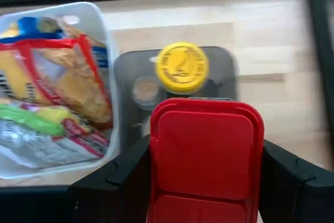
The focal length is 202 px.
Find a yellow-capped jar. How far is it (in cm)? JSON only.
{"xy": [181, 67], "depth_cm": 18.7}
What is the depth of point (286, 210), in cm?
6.6
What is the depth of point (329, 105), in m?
0.284
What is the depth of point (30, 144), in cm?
18.8
